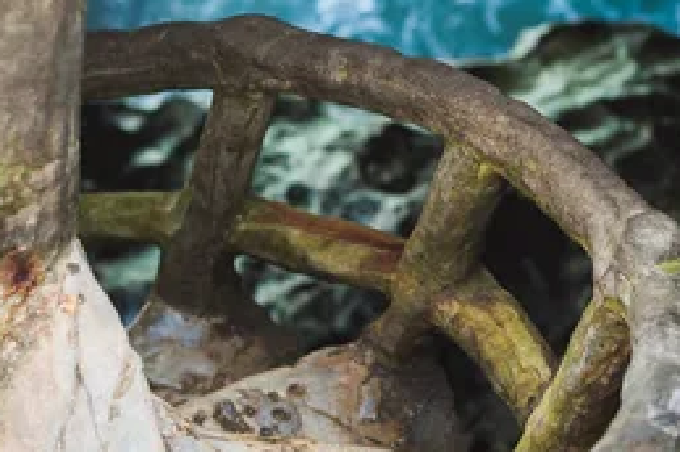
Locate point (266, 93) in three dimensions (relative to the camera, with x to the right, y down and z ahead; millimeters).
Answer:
(-123, -223, 2906)

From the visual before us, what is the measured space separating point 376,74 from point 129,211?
0.69 meters

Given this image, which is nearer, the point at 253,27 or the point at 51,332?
the point at 51,332

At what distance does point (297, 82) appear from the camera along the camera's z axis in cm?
283

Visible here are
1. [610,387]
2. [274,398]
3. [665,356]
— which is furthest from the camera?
[274,398]

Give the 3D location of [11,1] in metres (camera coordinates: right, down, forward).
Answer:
(-0.31, -0.22, 1.67)

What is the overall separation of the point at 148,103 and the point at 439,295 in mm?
1843

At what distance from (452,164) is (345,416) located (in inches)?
18.5

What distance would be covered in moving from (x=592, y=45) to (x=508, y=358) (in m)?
2.11

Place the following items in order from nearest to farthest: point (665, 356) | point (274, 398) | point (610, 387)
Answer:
1. point (665, 356)
2. point (610, 387)
3. point (274, 398)

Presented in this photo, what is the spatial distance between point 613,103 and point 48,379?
2.68 metres

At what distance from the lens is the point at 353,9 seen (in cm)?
510

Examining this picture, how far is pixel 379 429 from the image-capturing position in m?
2.87

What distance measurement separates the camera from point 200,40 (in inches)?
114

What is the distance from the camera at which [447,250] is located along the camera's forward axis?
110 inches

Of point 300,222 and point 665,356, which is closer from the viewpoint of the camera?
point 665,356

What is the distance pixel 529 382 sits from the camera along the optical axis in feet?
8.75

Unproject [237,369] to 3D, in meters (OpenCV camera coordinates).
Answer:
(-0.19, 0.26, 3.18)

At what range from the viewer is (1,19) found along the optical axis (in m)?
1.68

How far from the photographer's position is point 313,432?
2.78m

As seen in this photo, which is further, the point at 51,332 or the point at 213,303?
the point at 213,303

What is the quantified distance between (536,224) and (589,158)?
5.00 feet

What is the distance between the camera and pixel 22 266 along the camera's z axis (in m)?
1.85
